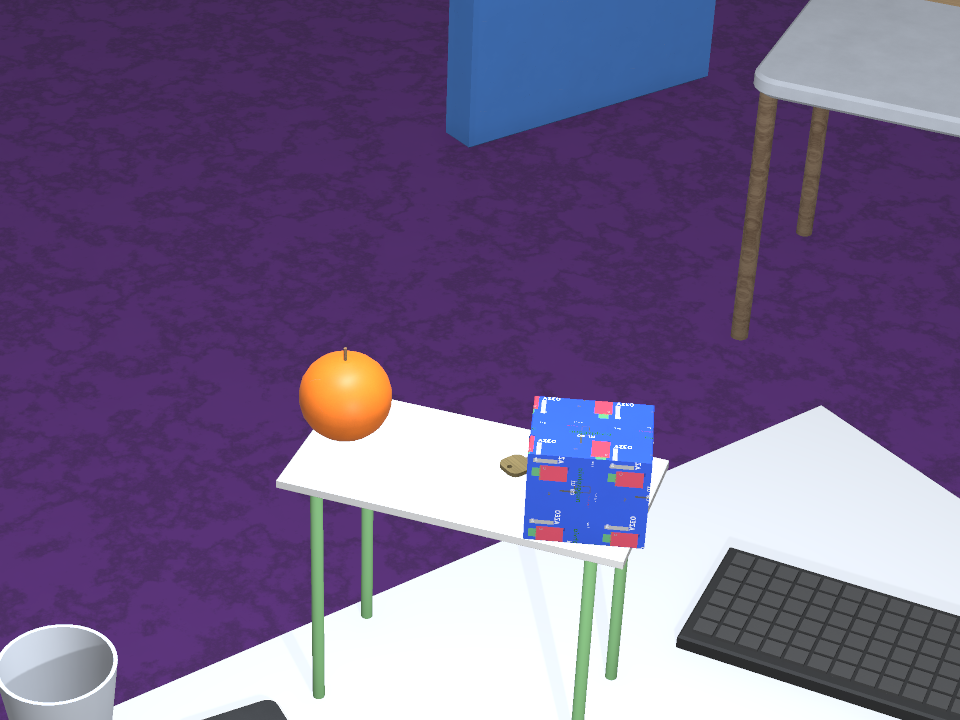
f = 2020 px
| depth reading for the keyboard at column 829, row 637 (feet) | 5.3 |
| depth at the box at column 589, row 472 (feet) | 4.5 |
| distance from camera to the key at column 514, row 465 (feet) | 4.8 |
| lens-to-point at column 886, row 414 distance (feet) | 10.1 |
